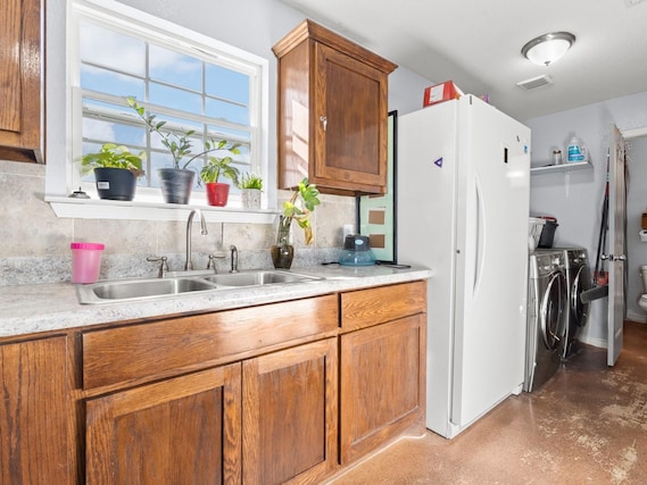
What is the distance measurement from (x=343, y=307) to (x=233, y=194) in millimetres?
966

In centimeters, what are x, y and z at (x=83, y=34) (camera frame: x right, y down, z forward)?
(-108, -94, 163)

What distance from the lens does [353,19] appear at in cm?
225

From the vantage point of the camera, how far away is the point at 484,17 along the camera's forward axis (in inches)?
85.6

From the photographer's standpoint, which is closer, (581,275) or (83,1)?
(83,1)

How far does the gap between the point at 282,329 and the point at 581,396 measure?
233cm

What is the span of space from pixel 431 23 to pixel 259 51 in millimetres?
1134

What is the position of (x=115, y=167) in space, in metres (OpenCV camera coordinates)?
(-0.88, -0.32, 1.52)

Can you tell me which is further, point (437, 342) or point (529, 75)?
point (529, 75)

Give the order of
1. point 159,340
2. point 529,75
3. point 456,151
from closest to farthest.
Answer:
point 159,340 → point 456,151 → point 529,75

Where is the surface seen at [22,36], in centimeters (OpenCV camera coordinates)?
(-85, -58, 103)

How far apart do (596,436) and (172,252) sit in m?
2.46

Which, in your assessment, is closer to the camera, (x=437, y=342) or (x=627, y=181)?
(x=437, y=342)

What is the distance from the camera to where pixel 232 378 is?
47.0 inches

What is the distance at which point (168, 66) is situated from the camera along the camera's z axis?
1.87 metres

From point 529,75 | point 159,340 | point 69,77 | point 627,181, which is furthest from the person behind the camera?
point 627,181

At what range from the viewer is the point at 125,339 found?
0.99 metres

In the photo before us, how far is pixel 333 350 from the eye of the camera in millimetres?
1489

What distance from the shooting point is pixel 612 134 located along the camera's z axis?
2.83 meters

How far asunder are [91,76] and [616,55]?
3448 mm

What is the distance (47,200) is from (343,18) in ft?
6.36

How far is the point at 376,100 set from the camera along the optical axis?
7.05ft

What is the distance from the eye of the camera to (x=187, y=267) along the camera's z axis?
169cm
